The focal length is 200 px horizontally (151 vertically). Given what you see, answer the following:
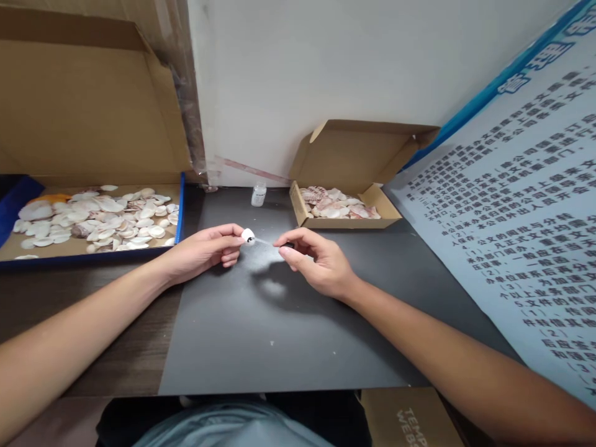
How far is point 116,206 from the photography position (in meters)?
0.266

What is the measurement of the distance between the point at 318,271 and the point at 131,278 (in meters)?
0.201

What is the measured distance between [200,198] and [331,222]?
26.0 cm

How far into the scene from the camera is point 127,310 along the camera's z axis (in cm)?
17.3

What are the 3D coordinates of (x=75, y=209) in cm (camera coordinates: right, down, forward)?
(-35.2, -3.0, 24.2)

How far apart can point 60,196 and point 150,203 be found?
0.532ft

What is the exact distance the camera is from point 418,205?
434 millimetres

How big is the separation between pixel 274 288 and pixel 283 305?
29mm

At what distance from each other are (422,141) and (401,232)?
207 millimetres

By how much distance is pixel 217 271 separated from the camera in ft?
0.877

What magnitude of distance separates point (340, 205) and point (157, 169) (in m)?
0.360

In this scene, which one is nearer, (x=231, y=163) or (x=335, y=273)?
(x=335, y=273)

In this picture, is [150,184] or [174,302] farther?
[150,184]

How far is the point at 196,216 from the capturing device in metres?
0.324

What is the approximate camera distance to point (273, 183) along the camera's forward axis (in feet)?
1.320

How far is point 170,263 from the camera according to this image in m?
0.194

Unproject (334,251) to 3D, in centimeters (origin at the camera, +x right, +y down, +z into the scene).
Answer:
(3.8, 4.0, 23.2)

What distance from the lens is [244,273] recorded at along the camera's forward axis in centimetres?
27.6

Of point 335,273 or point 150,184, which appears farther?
point 150,184

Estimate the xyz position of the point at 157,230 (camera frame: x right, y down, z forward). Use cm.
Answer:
(-22.2, 1.6, 27.0)

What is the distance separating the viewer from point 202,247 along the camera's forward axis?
209 millimetres
